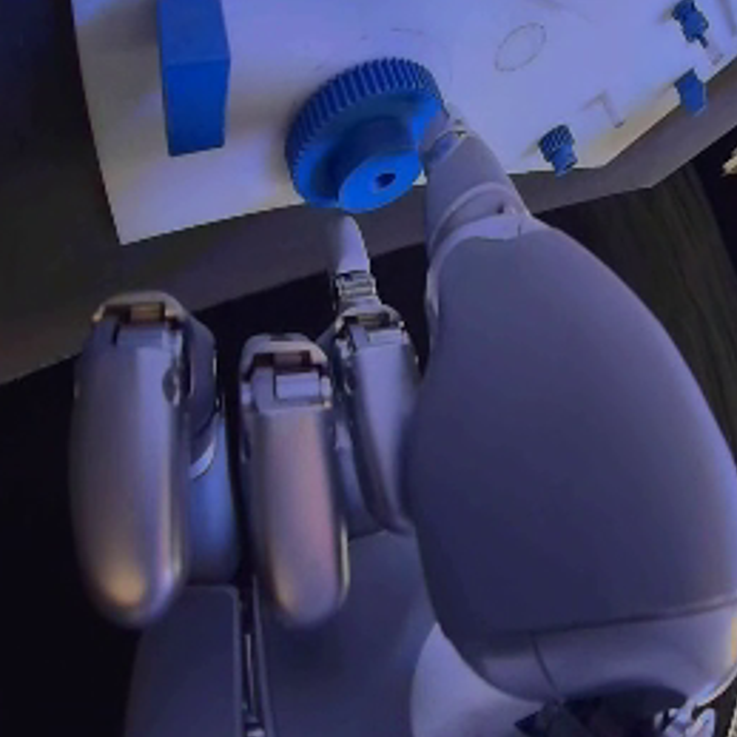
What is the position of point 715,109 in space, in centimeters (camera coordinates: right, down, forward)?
(40.7, -24.0, 28.3)

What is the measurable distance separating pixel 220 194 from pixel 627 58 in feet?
0.693

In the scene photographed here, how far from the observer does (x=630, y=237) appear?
1039 millimetres

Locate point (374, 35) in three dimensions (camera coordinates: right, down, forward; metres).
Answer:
(-0.001, -0.078, 0.096)

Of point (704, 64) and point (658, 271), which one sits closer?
point (704, 64)

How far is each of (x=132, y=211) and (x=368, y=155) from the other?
8.8cm

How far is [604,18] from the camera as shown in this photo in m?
0.112

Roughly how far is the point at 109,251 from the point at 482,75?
0.164m

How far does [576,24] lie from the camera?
4.45 inches

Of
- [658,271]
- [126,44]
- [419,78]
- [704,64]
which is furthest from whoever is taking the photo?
[658,271]

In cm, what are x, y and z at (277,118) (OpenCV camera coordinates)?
(-3.2, -6.4, 11.5)

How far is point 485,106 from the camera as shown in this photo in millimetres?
152

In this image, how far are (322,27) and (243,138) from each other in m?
0.043

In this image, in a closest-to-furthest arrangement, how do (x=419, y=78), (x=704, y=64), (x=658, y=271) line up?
1. (x=419, y=78)
2. (x=704, y=64)
3. (x=658, y=271)

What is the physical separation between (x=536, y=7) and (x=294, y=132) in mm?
94

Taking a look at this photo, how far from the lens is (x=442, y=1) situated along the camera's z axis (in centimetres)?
9.1

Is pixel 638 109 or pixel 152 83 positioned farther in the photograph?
pixel 638 109

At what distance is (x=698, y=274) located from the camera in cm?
136.8

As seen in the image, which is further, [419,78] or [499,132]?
[499,132]

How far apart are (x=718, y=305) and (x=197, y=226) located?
2319mm

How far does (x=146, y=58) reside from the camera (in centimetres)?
7.4

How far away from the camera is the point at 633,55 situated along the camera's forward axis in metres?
0.142

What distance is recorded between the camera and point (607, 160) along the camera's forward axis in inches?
11.63
